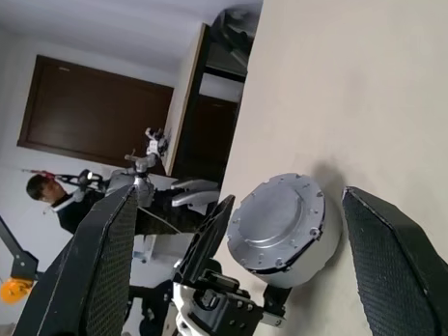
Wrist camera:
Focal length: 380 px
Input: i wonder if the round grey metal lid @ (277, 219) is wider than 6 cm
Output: Yes.
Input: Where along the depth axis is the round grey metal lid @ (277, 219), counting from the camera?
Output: About 0.297 m.
